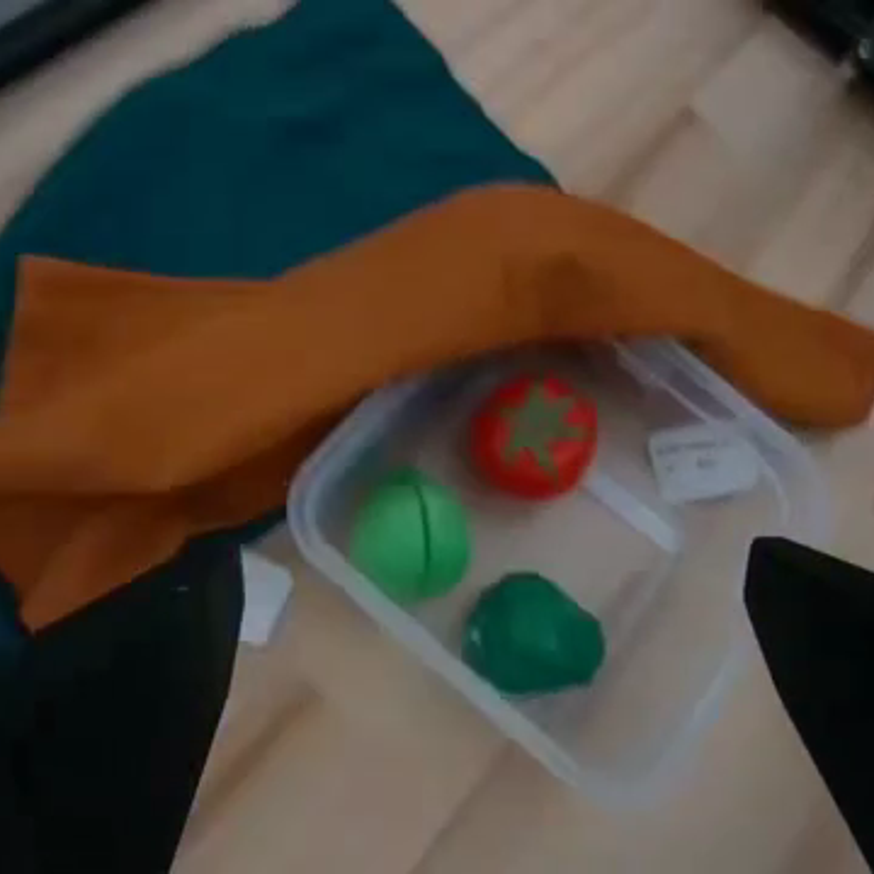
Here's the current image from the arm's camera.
How far are the fingers' ends from the red tomato at (x=532, y=426)? 0.22 m
Which way is the large teal cloth at (x=285, y=144) from the hand, and how far along each of the hand's axes? 0.09 m to the left, 0.06 m up, 0.34 m forward
Is the white card at (x=700, y=457) leftward or rightward of the gripper? right
How much does the wrist need to advance for the fingertips to be even with the white card at (x=700, y=457)? 0.26 m
